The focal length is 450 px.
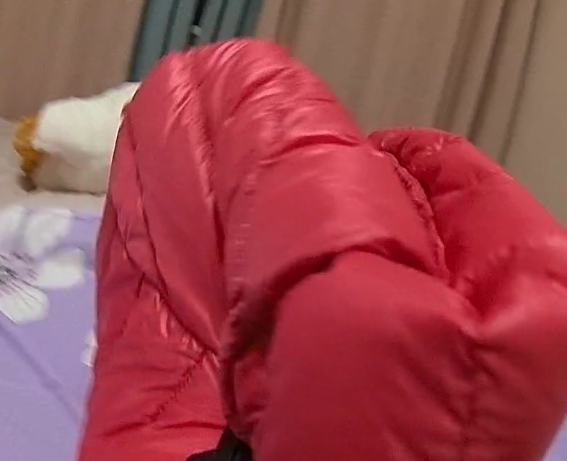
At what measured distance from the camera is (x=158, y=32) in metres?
1.195

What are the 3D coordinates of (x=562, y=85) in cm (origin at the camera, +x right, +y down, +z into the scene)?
(86.6, -51.2, 118.3)

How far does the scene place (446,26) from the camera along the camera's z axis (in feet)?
4.242

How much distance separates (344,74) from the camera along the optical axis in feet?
4.292

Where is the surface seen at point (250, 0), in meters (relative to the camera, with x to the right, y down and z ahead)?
(-0.113, -0.688, 1.199)

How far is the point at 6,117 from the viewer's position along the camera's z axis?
47.80 inches

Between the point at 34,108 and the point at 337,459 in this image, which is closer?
the point at 337,459

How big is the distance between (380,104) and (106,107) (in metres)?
0.932

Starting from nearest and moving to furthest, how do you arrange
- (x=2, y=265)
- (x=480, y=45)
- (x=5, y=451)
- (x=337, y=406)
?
(x=337, y=406) < (x=5, y=451) < (x=2, y=265) < (x=480, y=45)

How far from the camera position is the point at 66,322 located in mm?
429

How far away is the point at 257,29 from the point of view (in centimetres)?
120.5

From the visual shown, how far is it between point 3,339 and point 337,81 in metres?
1.178

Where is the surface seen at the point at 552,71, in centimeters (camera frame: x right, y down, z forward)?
(86.8, -58.1, 123.8)

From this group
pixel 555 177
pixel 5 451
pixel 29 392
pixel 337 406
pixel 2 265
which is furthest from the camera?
pixel 555 177

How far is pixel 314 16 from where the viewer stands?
1239mm

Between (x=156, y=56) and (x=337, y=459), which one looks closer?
(x=337, y=459)

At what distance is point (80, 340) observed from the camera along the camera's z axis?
40.2cm

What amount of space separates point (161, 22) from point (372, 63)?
0.646 m

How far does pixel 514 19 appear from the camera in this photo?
1.303 metres

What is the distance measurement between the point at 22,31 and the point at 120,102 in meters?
0.874

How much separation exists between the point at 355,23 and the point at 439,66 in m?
0.310

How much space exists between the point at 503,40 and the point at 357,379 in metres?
1.645

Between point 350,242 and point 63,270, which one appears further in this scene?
point 63,270
